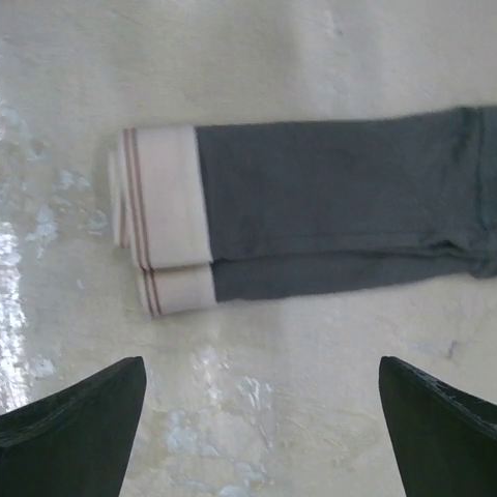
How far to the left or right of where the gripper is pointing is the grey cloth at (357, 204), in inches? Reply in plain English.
To be in line with the grey cloth at (357, 204), the fingertips should slide 2.0 inches to the right.
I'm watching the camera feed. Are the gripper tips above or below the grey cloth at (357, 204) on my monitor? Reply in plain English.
In the photo, the gripper tips are below the grey cloth at (357, 204).
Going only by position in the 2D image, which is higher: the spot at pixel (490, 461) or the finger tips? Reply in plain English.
The finger tips are higher in the 2D image.
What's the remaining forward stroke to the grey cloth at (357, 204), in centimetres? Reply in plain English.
For the fingertips to be even with the grey cloth at (357, 204), the arm must advance 11.0 centimetres.
